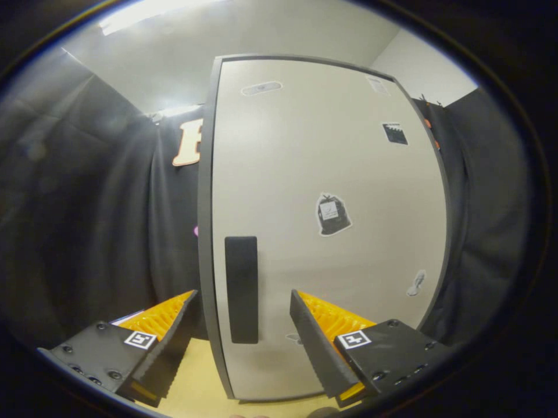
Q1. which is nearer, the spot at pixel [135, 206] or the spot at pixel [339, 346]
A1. The spot at pixel [339, 346]

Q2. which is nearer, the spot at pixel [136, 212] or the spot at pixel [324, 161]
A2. The spot at pixel [324, 161]

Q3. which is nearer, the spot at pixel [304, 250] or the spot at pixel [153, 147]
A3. The spot at pixel [304, 250]

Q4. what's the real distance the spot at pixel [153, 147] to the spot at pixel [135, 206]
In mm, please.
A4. Roughly 379 millimeters

